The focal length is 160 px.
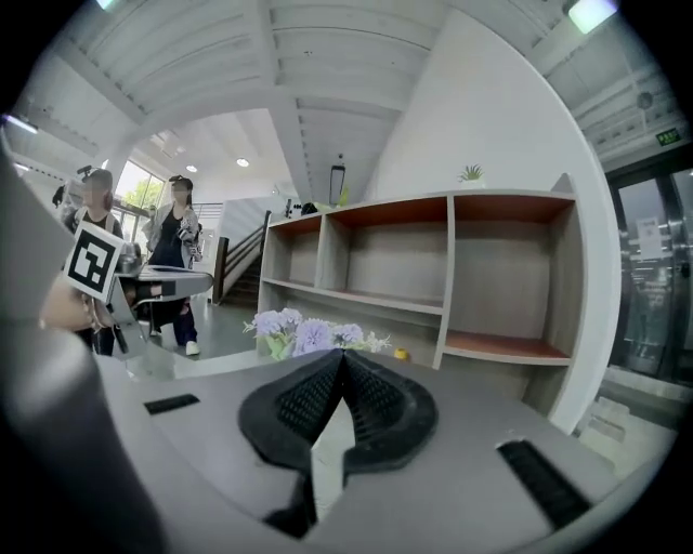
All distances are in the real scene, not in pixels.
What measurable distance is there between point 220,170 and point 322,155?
5554 millimetres

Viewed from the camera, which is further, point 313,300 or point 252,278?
point 252,278

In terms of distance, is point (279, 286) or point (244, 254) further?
point (244, 254)

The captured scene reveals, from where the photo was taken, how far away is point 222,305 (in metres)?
2.67

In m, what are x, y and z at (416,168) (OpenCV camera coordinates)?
(0.474, -0.721, 0.957)

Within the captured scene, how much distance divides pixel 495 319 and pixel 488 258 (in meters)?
0.14

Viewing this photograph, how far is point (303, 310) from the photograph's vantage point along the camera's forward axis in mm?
624

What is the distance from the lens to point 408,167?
107.8cm

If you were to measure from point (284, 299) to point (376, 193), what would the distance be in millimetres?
1858

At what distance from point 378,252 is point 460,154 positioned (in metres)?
0.63

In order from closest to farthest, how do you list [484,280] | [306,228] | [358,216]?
[484,280] → [358,216] → [306,228]

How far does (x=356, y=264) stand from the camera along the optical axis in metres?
0.51

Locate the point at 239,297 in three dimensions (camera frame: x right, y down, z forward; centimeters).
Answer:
(-221.8, 48.8, 302.3)

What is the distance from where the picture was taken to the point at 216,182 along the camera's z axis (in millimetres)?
4713

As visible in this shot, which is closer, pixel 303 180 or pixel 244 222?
pixel 303 180

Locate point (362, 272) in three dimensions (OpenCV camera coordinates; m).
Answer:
(0.046, -0.004, 0.495)

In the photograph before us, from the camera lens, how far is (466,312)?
329 mm

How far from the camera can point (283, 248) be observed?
66.1 centimetres

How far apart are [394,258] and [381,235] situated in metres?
0.08

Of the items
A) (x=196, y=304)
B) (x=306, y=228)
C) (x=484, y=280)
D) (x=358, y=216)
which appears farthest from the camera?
(x=196, y=304)

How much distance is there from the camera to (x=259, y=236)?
13.693ft

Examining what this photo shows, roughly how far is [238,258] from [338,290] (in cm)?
379.7

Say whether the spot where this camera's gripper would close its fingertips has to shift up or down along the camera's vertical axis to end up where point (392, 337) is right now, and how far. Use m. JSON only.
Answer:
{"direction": "down", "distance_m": 0.123}

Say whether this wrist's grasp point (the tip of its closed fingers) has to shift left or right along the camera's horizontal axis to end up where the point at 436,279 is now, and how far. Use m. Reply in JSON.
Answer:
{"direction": "right", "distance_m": 0.228}

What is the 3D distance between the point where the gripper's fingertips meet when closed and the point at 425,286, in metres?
0.35

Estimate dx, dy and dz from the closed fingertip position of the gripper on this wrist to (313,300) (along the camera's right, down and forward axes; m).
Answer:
(-0.117, 0.046, 0.486)

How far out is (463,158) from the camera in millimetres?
526
